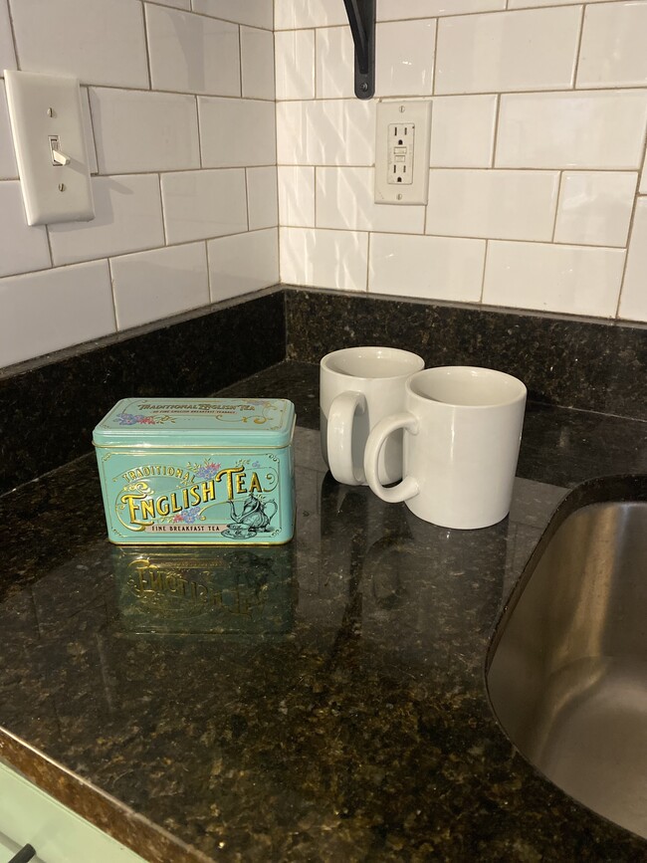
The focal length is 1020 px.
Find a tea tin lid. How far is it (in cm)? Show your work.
Pixel: (196, 422)
Endpoints: (95, 428), (294, 420)
Span in pixels = √((294 - 95)² + (428 - 420)²) = 199 px
Real span ≈ 14.4 cm
Distance = focal length × real span / span in pixels = 1020 × 14.4 / 199 = 73.8 cm
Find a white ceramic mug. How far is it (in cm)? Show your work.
Pixel: (454, 445)
Endpoints: (426, 521), (482, 369)
Span in pixels = √((482 - 426)² + (521 - 369)²) = 162 px
Real span ≈ 12.0 cm
Distance = focal length × real span / span in pixels = 1020 × 12.0 / 162 = 75.6 cm
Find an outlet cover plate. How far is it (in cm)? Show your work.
Pixel: (402, 151)
Endpoints: (400, 203), (404, 100)
Span in pixels = √((404 - 400)² + (203 - 100)²) = 103 px
Real span ≈ 10.1 cm
Distance = focal length × real span / span in pixels = 1020 × 10.1 / 103 = 100.0 cm
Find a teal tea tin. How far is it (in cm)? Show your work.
Pixel: (198, 470)
Endpoints: (99, 468), (292, 474)
Span in pixels = √((292 - 99)² + (474 - 468)²) = 193 px
Real span ≈ 13.9 cm
Distance = focal length × real span / span in pixels = 1020 × 13.9 / 193 = 73.5 cm
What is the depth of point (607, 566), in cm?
87.7
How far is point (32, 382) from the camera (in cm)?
81.8
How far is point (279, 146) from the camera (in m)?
1.085
